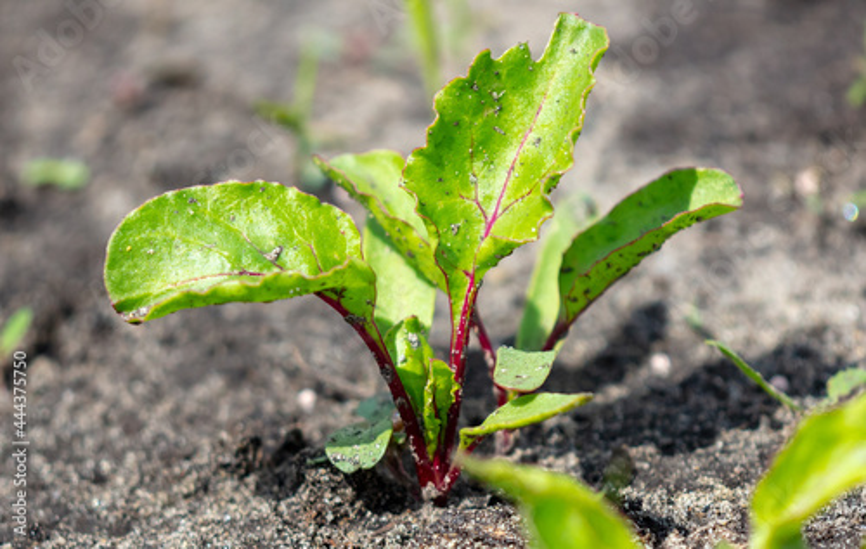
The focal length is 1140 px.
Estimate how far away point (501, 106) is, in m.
0.218
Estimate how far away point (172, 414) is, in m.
0.295
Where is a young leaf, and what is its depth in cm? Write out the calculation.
Pixel: (501, 153)
Endpoints: (452, 316), (570, 14)
Size in the image = sqrt((570 - 452)^2 + (316 - 14)^2) = 324 px
Real size ≈ 6.2 cm
Depth = focal length * real size / size in the image = 1140 * 6.2 / 324 = 21.8 cm
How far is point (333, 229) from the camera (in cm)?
21.9
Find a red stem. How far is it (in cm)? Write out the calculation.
Pixel: (458, 397)
Endpoints: (442, 492), (473, 274)
Size in the image = sqrt((473 - 442)^2 + (492 - 274)^2) = 220 px
Real size ≈ 4.4 cm
Depth = focal length * real size / size in the image = 1140 * 4.4 / 220 = 22.8 cm
